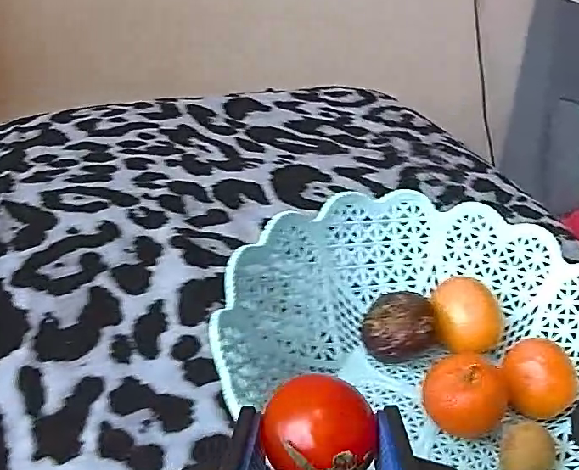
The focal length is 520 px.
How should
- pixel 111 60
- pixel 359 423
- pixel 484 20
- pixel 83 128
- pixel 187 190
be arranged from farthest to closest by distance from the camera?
pixel 484 20, pixel 111 60, pixel 83 128, pixel 187 190, pixel 359 423

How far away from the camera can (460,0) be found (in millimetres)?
1205

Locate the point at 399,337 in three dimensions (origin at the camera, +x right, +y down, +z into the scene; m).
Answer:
(0.053, 0.049, 0.245)

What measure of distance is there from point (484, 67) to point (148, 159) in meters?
1.175

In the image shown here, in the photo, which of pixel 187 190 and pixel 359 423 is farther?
pixel 187 190

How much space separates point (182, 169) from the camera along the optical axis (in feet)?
1.331

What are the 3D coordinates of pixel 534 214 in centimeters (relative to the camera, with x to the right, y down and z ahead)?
(19.8, -2.0, 39.2)

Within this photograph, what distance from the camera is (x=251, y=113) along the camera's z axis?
0.506m

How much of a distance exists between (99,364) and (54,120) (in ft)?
1.027

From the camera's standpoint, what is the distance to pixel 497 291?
0.936 feet

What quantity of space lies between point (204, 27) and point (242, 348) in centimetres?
107.9

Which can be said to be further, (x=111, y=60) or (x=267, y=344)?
(x=111, y=60)

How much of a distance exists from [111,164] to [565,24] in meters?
1.261

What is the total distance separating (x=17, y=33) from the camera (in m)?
1.026

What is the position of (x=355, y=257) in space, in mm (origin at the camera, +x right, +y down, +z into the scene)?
(36, 12, 285)

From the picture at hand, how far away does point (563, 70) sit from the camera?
3.994 feet

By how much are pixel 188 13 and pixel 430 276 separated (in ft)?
3.341

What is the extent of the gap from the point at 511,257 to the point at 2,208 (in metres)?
0.347

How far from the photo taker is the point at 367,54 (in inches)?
48.80

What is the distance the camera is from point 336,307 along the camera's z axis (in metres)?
0.272

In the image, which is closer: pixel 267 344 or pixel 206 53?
pixel 267 344

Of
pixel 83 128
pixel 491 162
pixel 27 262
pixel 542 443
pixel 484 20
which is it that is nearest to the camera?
pixel 542 443

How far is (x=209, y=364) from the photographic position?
24.9 centimetres
